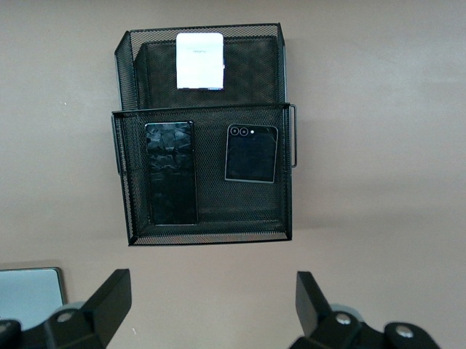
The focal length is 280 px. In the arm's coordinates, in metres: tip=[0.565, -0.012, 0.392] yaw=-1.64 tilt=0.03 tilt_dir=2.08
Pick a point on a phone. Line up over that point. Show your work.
Phone: pixel (170, 145)
Going straight down, the gripper lands at: (231, 190)
Gap right in the image ≈ -0.089 m
Gap up in the image ≈ 0.070 m
Image right, in the arm's axes = (cos(yaw), sin(yaw)) = (cos(-1.64), sin(-1.64)) = (-0.069, -0.998)
Image up, in the arm's axes = (-sin(yaw), cos(yaw)) = (0.998, -0.069)
Move = gap right × image right + gap up × image up = -0.089 × (-0.069, -0.998) + 0.070 × (0.998, -0.069) = (0.076, 0.084) m
New position = tip + move = (0.565, -0.012) + (0.076, 0.084) = (0.641, 0.072) m
Length of the move = √(0.076² + 0.084²) = 0.113 m
Lined up to begin with (within 0.02 m)? 0.113 ≥ 0.02, so no
